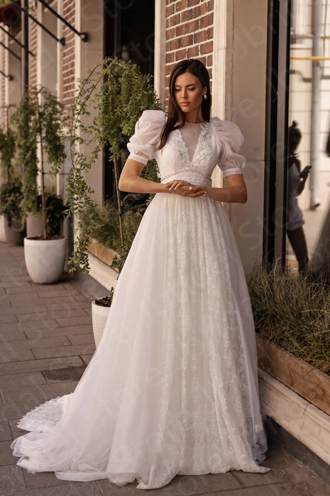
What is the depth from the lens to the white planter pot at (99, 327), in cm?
431.2
